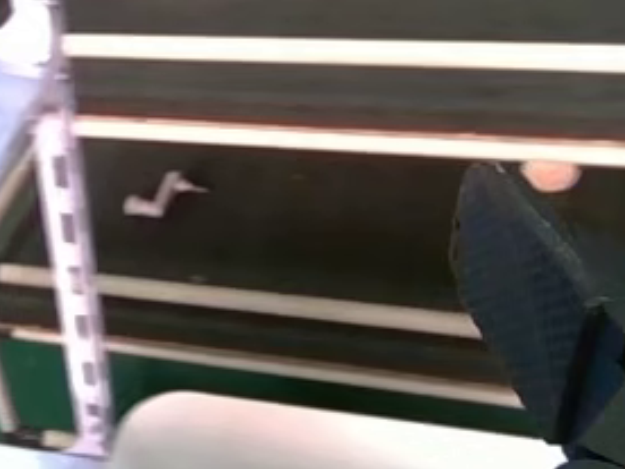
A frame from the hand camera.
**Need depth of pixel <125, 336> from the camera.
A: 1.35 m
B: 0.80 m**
A

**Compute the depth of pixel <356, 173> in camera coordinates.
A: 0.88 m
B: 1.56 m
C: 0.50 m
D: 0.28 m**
B

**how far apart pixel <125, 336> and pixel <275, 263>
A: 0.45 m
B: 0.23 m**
B

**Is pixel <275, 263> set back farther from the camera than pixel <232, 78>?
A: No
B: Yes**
B

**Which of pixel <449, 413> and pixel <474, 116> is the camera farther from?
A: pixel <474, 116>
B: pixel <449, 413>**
B

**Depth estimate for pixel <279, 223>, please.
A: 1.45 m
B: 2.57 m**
A

